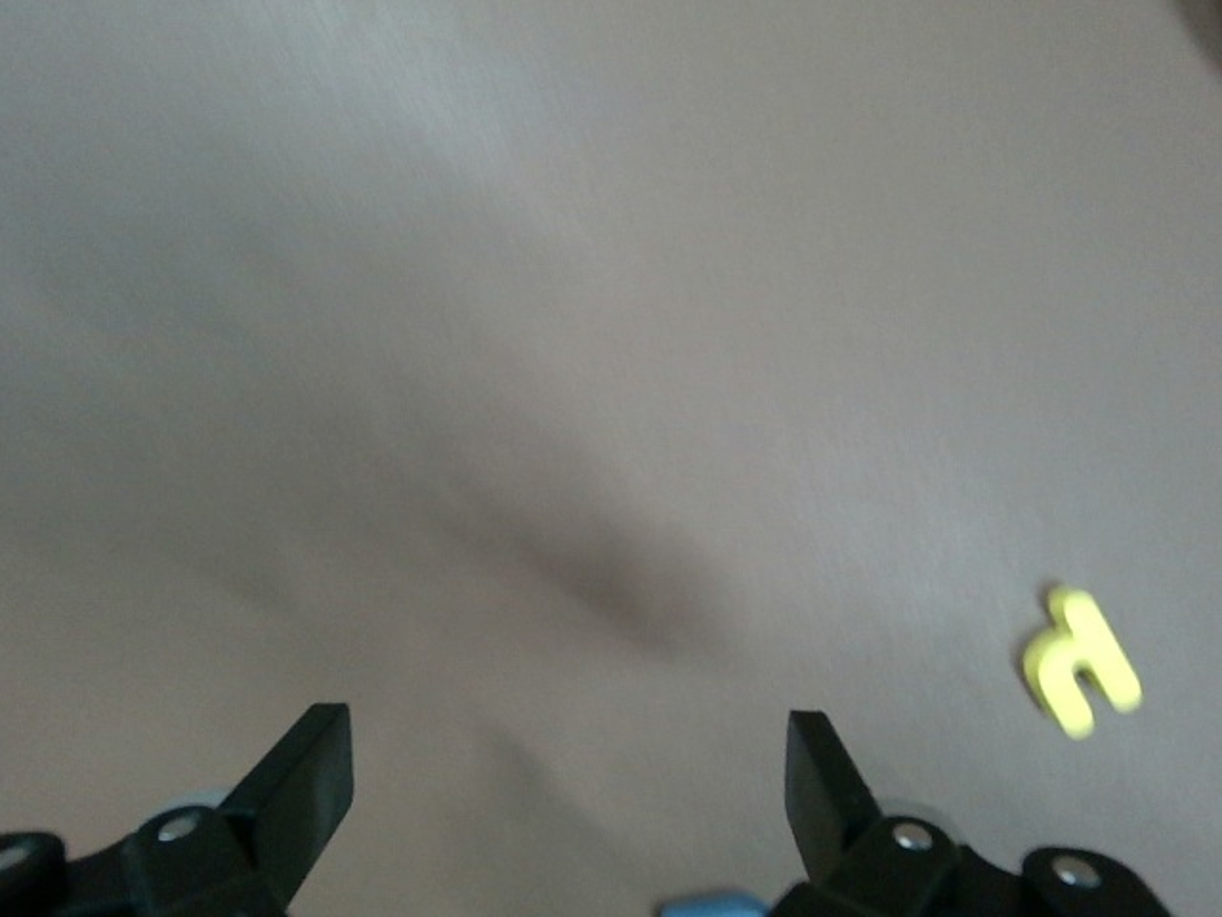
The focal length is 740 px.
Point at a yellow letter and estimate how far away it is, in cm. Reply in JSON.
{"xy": [1079, 640], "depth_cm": 19.3}
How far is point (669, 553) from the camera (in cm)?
19.9
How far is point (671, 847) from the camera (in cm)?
20.8
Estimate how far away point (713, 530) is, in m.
0.199
